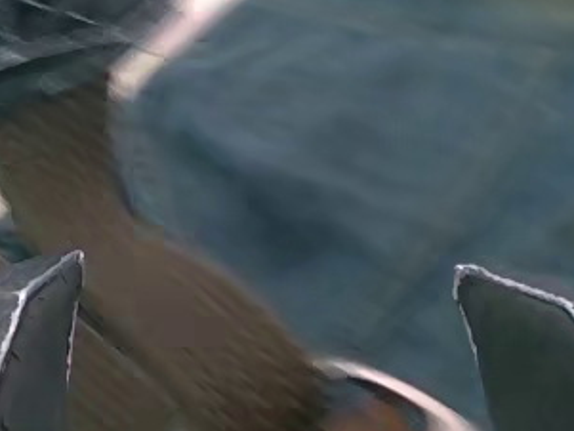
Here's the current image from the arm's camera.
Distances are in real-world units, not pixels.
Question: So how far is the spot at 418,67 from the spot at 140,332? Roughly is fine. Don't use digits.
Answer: eighteen centimetres

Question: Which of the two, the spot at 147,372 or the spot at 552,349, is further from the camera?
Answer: the spot at 147,372

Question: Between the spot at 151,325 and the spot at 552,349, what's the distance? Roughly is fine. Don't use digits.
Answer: ten centimetres

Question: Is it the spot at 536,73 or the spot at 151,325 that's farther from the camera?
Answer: the spot at 536,73

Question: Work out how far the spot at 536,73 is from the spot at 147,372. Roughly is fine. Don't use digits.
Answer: nineteen centimetres

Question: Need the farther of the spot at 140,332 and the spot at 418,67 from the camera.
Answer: the spot at 418,67

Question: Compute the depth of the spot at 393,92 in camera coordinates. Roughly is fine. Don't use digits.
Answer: thirty centimetres

